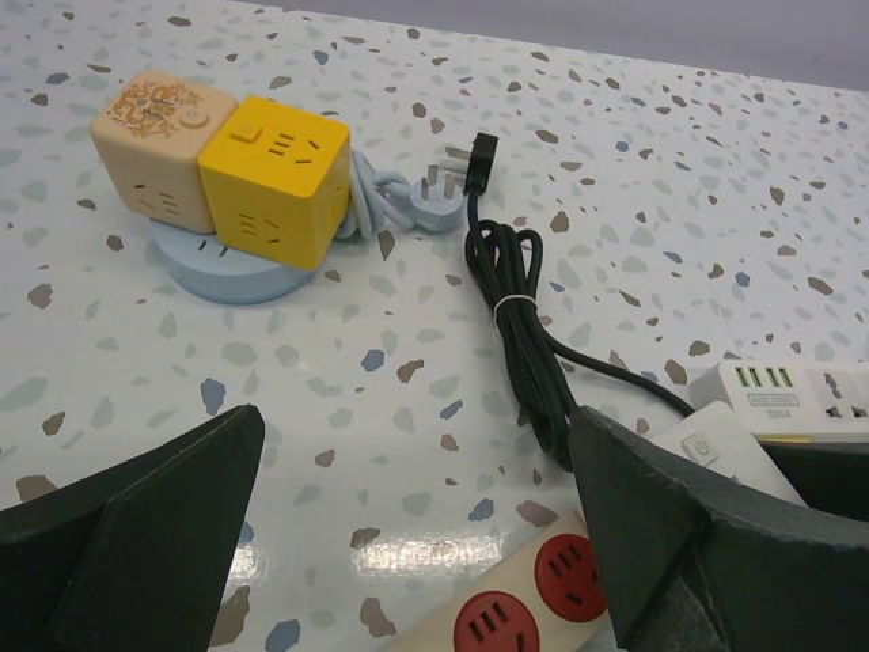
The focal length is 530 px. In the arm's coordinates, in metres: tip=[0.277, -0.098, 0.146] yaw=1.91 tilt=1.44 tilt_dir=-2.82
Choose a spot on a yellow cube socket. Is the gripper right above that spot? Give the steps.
Yellow cube socket: at (269, 174)
Spot straight below the gripper: (378, 534)
Error right in the picture ≈ -0.068 m
Error up in the picture ≈ 0.141 m
Picture right, in the arm's axes = (cos(yaw), sin(yaw)) = (cos(1.91), sin(1.91)) = (-0.333, 0.943)
Picture up, in the arm's axes = (-sin(yaw), cos(yaw)) = (-0.943, -0.333)
Move = error right · picture right + error up · picture up = -0.068 · (-0.333, 0.943) + 0.141 · (-0.943, -0.333) = (-0.110, -0.111) m
Goal = tip + move = (0.277, -0.098) + (-0.110, -0.111) = (0.167, -0.209) m
Distance to move = √((-0.110)² + (-0.111)²) = 0.156 m
Lined up (within 0.02 m)? 0.156 ≥ 0.02, so no
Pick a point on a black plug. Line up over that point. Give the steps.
Black plug: at (478, 152)
Spot straight below the gripper: (378, 534)
Error right in the picture ≈ 0.051 m
Error up in the picture ≈ 0.252 m
Picture right, in the arm's axes = (cos(yaw), sin(yaw)) = (cos(1.91), sin(1.91)) = (-0.333, 0.943)
Picture up, in the arm's axes = (-sin(yaw), cos(yaw)) = (-0.943, -0.333)
Move = error right · picture right + error up · picture up = 0.051 · (-0.333, 0.943) + 0.252 · (-0.943, -0.333) = (-0.255, -0.036) m
Goal = tip + move = (0.277, -0.098) + (-0.255, -0.036) = (0.022, -0.134) m
Distance to move = √((-0.255)² + (-0.036)²) = 0.258 m
Already lined up (within 0.02 m)? 0.258 ≥ 0.02, so no
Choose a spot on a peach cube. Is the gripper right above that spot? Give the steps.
Peach cube: at (152, 133)
Spot straight below the gripper: (378, 534)
Error right in the picture ≈ -0.127 m
Error up in the picture ≈ 0.159 m
Picture right, in the arm's axes = (cos(yaw), sin(yaw)) = (cos(1.91), sin(1.91)) = (-0.333, 0.943)
Picture up, in the arm's axes = (-sin(yaw), cos(yaw)) = (-0.943, -0.333)
Move = error right · picture right + error up · picture up = -0.127 · (-0.333, 0.943) + 0.159 · (-0.943, -0.333) = (-0.108, -0.173) m
Goal = tip + move = (0.277, -0.098) + (-0.108, -0.173) = (0.169, -0.271) m
Distance to move = √((-0.108)² + (-0.173)²) = 0.204 m
Lined up (within 0.02 m)? 0.204 ≥ 0.02, so no
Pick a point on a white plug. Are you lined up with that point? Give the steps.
White plug: at (432, 207)
Spot straight below the gripper: (378, 534)
Error right in the picture ≈ 0.021 m
Error up in the picture ≈ 0.203 m
Picture right, in the arm's axes = (cos(yaw), sin(yaw)) = (cos(1.91), sin(1.91)) = (-0.333, 0.943)
Picture up, in the arm's axes = (-sin(yaw), cos(yaw)) = (-0.943, -0.333)
Move = error right · picture right + error up · picture up = 0.021 · (-0.333, 0.943) + 0.203 · (-0.943, -0.333) = (-0.198, -0.048) m
Goal = tip + move = (0.277, -0.098) + (-0.198, -0.048) = (0.079, -0.146) m
Distance to move = √((-0.198)² + (-0.048)²) = 0.204 m
Lined up (within 0.02 m)? 0.204 ≥ 0.02, so no
